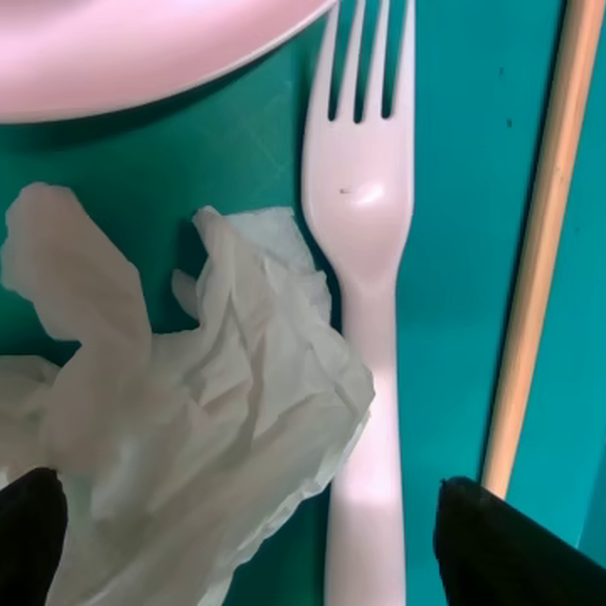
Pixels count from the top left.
**Question:** Could you tell me the side and height adjustment to line the gripper up with the fork? Measure in centimetres.
**Answer:** 2.3 cm right, 5.0 cm up

**Question:** Could you tell me the side and height adjustment to line the gripper up with the white napkin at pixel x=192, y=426? Measure in centimetres.
**Answer:** 1.0 cm left, 0.8 cm up

**Question:** what depth is the white napkin at
Measure in centimetres.
**Answer:** Around 10.1 cm

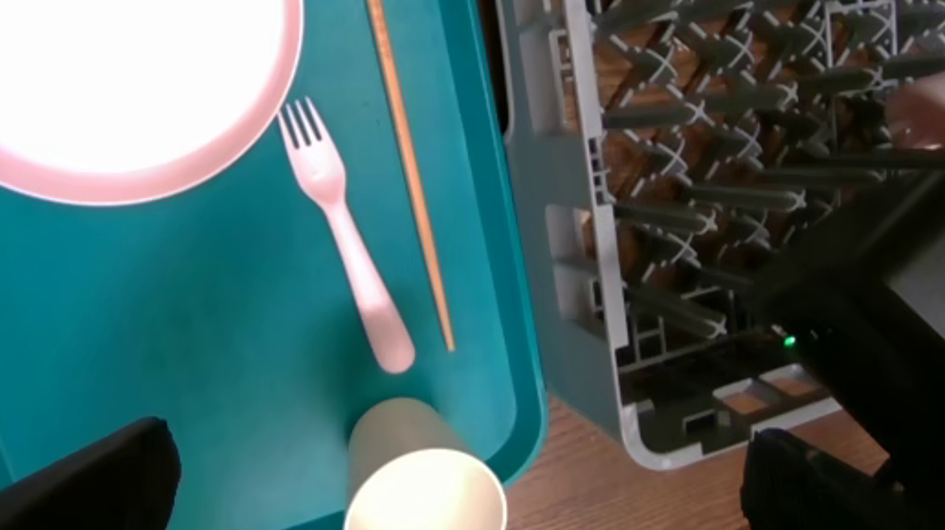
**Question:** Could you tell me the side and height adjustment to line the gripper up with the pink round plate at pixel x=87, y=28? Measure in centimetres.
**Answer:** 17.7 cm left, 3.9 cm up

**Question:** Could you tell me the side and height adjustment to line the gripper up with the wooden chopstick? Measure in centimetres.
**Answer:** 4.1 cm left, 2.9 cm up

**Question:** what depth is the teal tray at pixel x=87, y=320 at
Measure in centimetres.
**Answer:** Around 30.2 cm

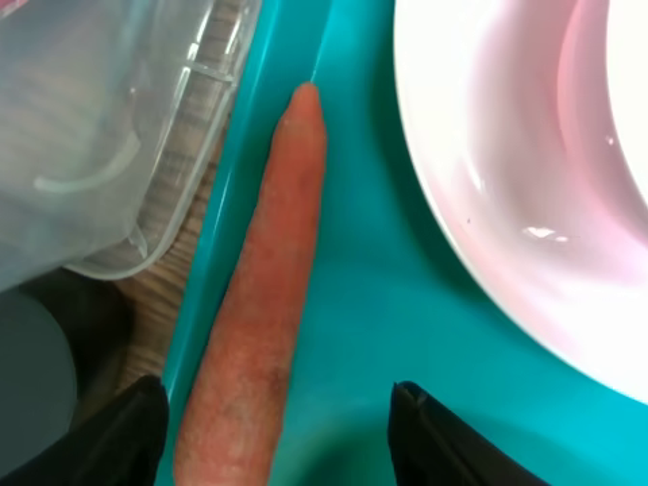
**Question:** Could you tell me the side and height adjustment to line the gripper up with the carrot? Measure in centimetres.
**Answer:** 1.1 cm left, 1.9 cm down

**Question:** what depth is the carrot at
Measure in centimetres.
**Answer:** Around 11.6 cm

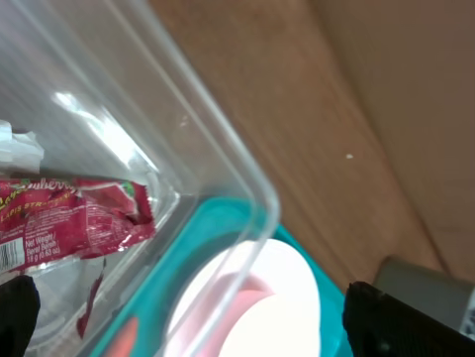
**Question:** what depth is the red wrapper at
Measure in centimetres.
**Answer:** Around 18.3 cm

